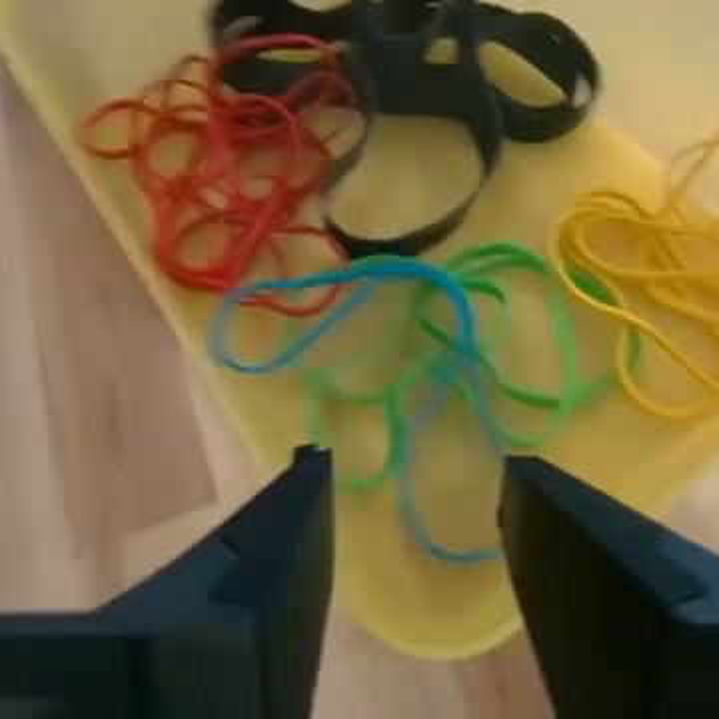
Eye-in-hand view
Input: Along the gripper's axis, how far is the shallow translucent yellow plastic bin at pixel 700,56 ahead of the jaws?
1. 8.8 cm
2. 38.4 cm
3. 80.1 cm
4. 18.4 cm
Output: 4
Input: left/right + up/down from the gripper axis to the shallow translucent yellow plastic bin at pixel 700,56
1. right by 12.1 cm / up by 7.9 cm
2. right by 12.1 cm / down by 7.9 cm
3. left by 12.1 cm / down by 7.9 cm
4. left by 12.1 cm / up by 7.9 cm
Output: 1
